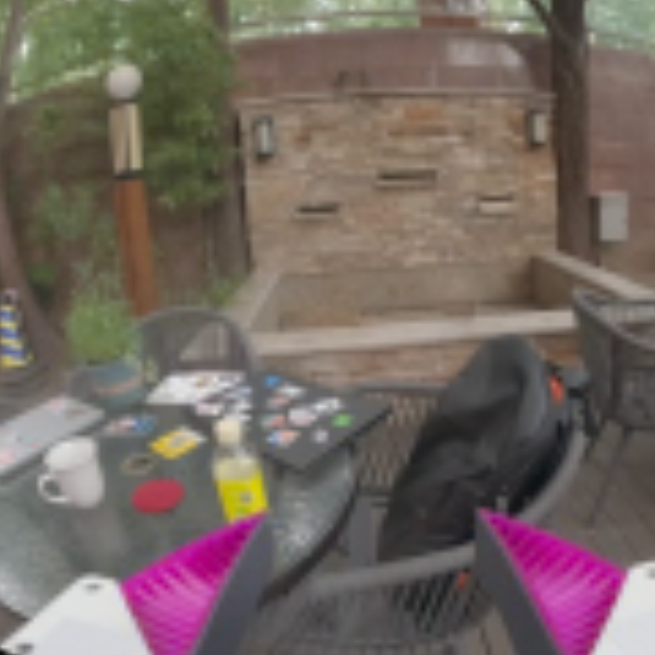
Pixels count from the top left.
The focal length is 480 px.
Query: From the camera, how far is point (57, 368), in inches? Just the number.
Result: 126.8
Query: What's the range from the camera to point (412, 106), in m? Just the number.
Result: 3.303
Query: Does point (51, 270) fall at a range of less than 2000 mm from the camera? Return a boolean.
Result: false
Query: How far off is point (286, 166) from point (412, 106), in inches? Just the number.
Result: 41.5
